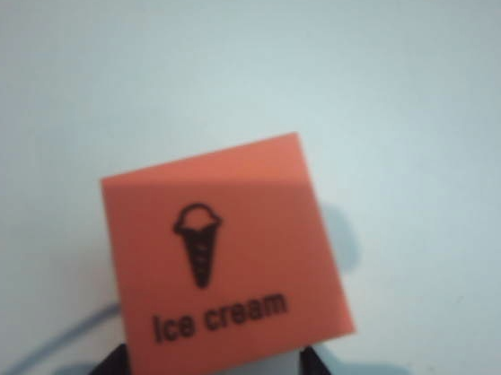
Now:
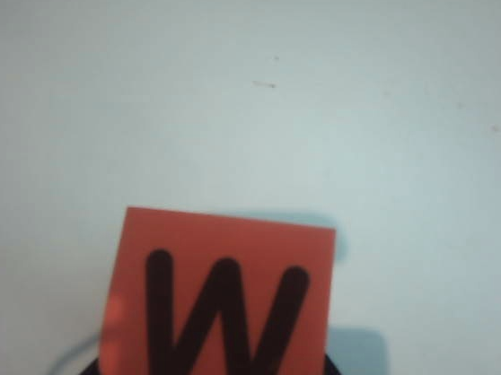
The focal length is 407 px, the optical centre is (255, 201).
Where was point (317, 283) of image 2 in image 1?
moved
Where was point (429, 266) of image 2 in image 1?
[116, 42]
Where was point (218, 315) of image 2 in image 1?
moved
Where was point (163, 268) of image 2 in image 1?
moved
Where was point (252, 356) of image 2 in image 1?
moved
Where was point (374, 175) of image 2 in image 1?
out of view
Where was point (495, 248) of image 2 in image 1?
[193, 12]
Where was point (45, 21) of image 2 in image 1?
out of view
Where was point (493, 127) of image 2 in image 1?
out of view
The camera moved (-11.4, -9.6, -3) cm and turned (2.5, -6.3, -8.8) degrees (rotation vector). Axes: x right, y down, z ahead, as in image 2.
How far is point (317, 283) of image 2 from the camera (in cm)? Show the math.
Same point in image 1: it moved, so can't triangulate
Depth by eye ~ 8.9 cm
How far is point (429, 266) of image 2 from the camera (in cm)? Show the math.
Same point in image 1: (116, 42)
Lens distortion: small
Corrected for the turn = (116, 42) rotated by (-2.5, 6.3, 8.8) degrees = (189, 51)
Shift in x = 189 - 429 = -240 px
Pixels from centre = 189 - 255 = -66 px
Depth = (focal length * move right - pixels from centre * move ahead) / shift = (407 * (-11.4) - (-66) * (-3)) / (-240) = (-4639.8 - 198) / (-240) = -4837.8 / (-240) = 20.2 cm
